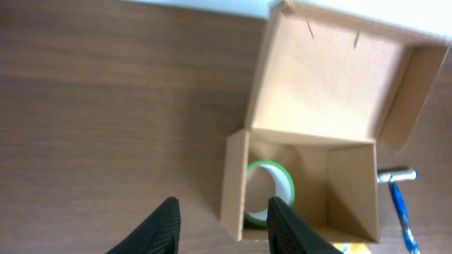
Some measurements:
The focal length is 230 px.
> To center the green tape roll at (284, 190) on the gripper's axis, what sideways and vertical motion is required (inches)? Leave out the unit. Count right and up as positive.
(+3.5, -6.6)
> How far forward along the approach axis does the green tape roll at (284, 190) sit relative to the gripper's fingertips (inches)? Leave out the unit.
7.9
